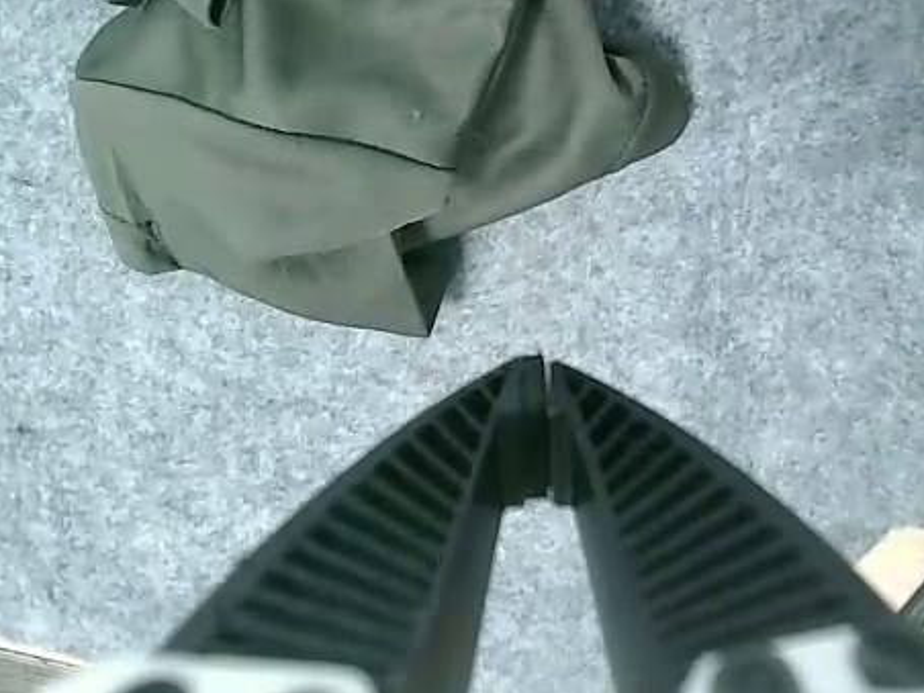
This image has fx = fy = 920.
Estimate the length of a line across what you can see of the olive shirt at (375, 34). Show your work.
Real size: about 13.0 cm
Edges: (97, 34), (599, 34)
Apparent size = 599 - 97 = 502 px
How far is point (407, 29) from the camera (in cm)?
20.8
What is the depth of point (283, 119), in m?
0.21
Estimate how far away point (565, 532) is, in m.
0.26
